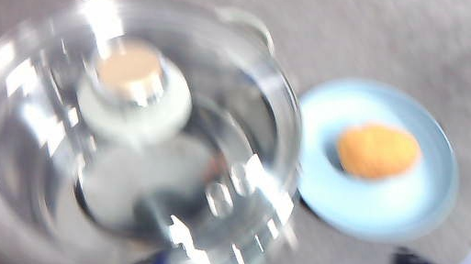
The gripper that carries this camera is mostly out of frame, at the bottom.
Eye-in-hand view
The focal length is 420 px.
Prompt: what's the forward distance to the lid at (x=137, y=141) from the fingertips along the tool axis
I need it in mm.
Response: Around 158 mm.

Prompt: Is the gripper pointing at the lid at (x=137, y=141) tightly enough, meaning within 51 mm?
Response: No.

